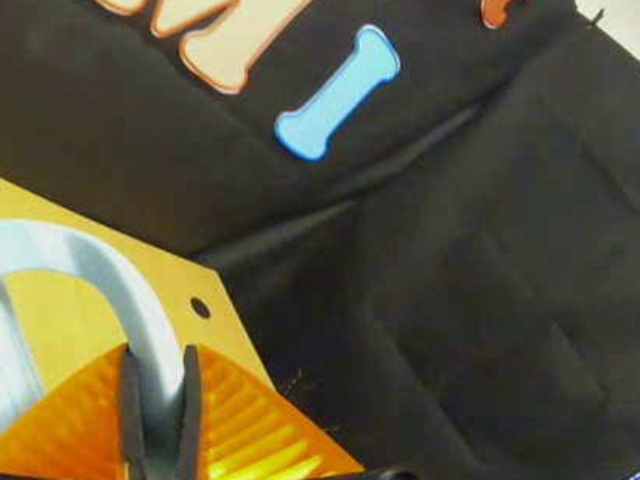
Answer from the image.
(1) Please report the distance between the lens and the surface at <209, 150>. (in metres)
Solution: Roughly 0.715 m.
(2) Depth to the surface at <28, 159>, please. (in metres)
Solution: Somewhere near 0.586 m.
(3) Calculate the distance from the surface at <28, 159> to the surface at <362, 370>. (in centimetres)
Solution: Somewhere around 82.5 cm.
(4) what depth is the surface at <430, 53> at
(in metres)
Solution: 0.768 m from the camera.
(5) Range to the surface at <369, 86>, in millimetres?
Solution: Maybe 768 mm.
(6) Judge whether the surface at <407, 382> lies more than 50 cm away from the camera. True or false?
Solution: true
